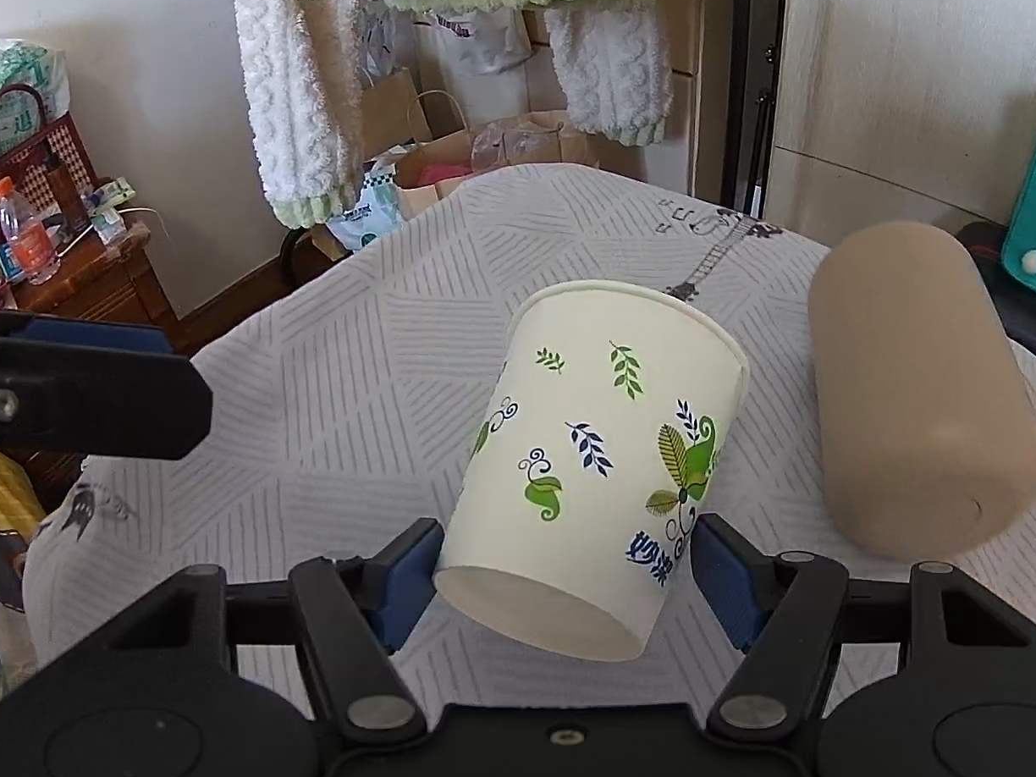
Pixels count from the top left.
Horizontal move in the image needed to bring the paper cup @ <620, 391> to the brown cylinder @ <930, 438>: right.
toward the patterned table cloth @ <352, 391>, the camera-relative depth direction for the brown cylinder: farther
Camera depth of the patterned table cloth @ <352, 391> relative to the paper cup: farther.
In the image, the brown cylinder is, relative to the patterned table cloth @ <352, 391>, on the right.
